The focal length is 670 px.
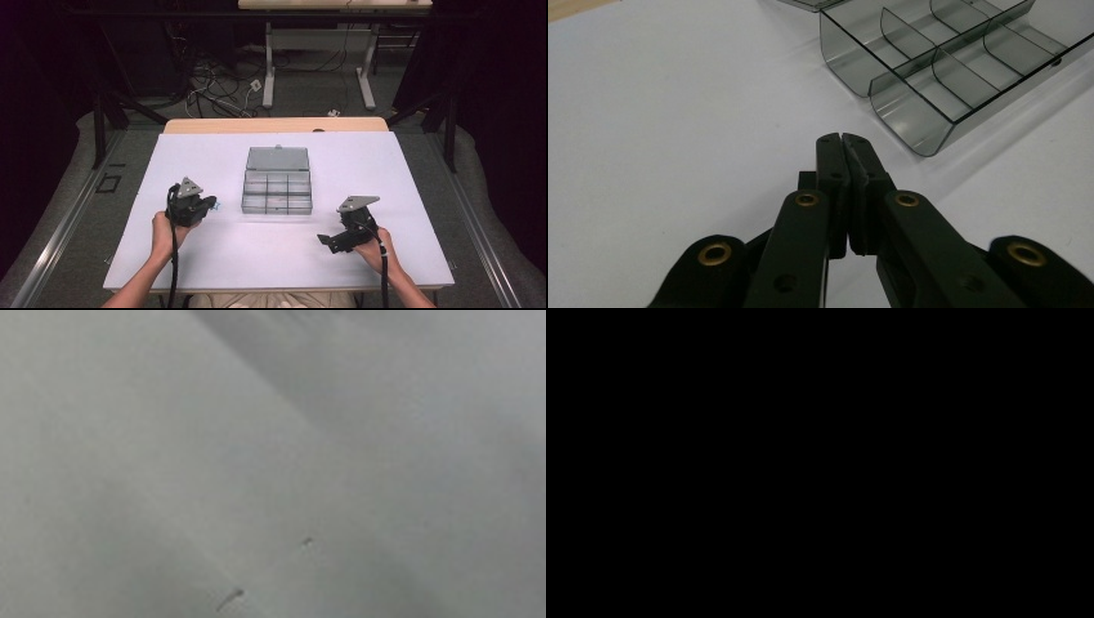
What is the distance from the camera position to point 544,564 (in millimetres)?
136

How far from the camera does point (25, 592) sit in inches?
5.30

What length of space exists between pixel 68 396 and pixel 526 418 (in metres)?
0.103

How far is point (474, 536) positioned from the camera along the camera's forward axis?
138 millimetres

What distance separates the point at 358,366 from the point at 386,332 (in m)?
0.011

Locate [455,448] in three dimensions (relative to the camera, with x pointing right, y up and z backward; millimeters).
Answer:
(39, 3, -146)

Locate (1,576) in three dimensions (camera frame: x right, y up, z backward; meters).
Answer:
(-0.056, -0.023, -0.136)

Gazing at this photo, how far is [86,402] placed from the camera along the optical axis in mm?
151

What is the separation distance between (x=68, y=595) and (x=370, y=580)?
2.39 inches

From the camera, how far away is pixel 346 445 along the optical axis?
0.146 meters

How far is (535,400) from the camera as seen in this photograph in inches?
5.91

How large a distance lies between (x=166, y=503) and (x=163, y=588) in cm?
1.8

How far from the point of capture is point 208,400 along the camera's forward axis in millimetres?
151

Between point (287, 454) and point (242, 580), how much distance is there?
29 millimetres

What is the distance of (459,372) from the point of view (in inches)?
6.01

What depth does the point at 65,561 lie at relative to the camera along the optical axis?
13.7 centimetres

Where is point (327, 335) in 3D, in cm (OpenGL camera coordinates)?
(1.3, 3.1, -15.7)

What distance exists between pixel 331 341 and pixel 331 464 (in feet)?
0.102
